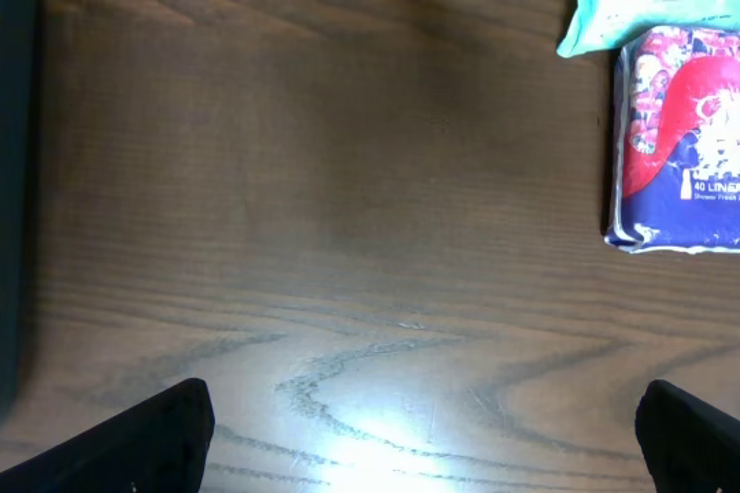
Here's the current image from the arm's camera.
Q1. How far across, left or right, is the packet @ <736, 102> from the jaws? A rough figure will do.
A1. right by 17 cm

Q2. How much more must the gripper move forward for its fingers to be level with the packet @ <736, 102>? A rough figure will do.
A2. 18 cm

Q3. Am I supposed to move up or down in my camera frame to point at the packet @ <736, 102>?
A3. up

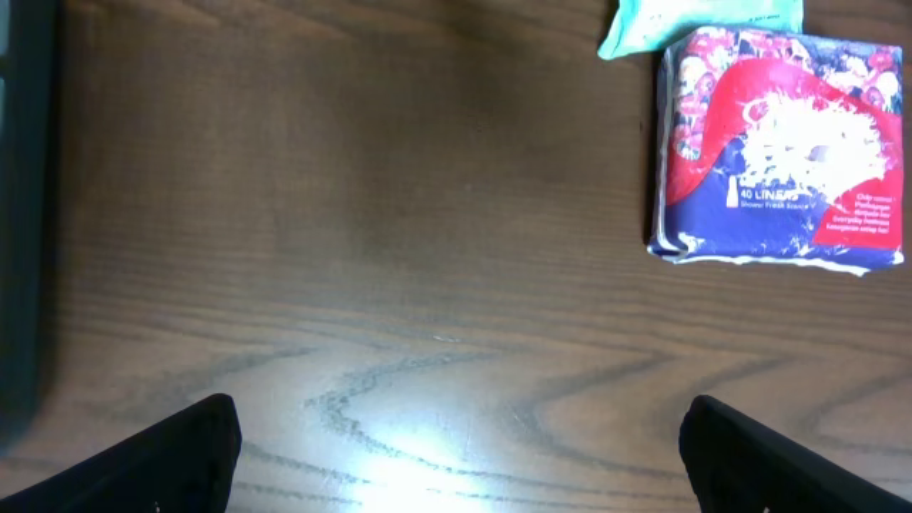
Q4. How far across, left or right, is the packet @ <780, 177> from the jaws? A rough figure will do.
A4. right by 17 cm

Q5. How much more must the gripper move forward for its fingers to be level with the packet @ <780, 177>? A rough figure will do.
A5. 16 cm

